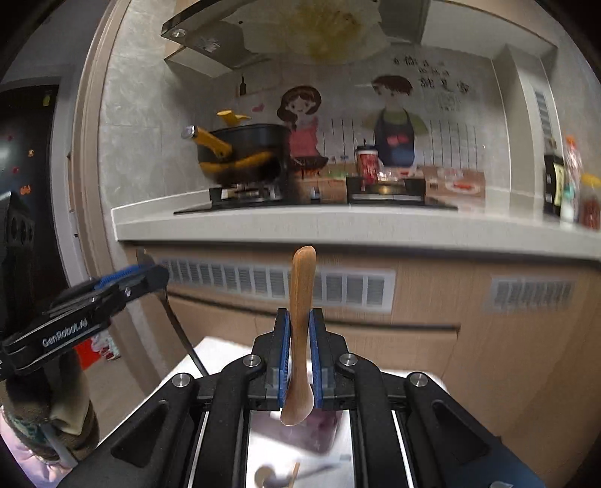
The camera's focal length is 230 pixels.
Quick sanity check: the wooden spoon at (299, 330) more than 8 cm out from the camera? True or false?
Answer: True
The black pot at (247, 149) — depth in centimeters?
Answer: Roughly 55.8 cm
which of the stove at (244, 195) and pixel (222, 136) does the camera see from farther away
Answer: The stove at (244, 195)
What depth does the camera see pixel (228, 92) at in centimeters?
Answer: Roughly 88.4 cm
